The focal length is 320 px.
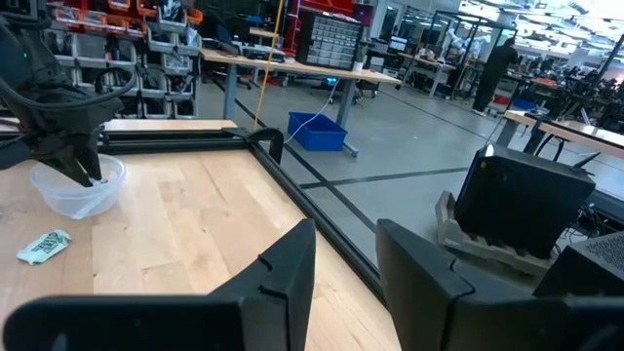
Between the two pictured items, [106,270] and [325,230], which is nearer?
[106,270]

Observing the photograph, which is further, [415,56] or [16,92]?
[415,56]

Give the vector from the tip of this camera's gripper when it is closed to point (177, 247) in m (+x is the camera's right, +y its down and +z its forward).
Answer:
(-0.190, 0.074, 0.305)

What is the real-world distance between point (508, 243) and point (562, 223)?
311mm

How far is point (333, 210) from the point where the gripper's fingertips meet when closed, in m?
2.117

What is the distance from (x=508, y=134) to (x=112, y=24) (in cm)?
286.6

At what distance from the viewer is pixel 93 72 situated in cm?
191.8

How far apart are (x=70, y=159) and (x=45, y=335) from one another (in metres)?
0.454

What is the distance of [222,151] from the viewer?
27.19 inches

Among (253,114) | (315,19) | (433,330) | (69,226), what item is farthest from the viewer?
(253,114)

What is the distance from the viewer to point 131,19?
6.327 feet

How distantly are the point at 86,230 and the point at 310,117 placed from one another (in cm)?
295.8

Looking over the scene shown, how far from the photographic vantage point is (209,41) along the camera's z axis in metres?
2.326

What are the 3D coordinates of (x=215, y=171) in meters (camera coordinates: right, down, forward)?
(-0.190, -0.012, 0.611)

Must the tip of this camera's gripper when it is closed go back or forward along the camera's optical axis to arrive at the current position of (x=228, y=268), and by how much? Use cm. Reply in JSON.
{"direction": "forward", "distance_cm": 29.1}

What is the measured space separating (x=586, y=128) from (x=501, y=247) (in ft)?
3.820

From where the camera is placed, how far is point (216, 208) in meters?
0.507

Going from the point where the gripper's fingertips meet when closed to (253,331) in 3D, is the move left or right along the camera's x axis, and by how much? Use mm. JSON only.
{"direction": "left", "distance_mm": 18}

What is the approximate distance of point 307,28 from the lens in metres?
2.593

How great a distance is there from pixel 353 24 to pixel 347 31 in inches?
3.19

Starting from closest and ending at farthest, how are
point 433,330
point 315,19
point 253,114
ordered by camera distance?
point 433,330 < point 315,19 < point 253,114

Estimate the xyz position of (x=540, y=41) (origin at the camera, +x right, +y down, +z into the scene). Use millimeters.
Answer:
(3322, -1992, 4577)

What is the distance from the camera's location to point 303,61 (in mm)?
2676

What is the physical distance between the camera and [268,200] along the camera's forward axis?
0.559 m

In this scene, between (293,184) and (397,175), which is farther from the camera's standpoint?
(397,175)

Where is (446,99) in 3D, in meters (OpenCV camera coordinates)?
(2.567, -1.503, 6.114)

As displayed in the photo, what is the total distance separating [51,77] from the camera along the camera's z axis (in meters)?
0.368
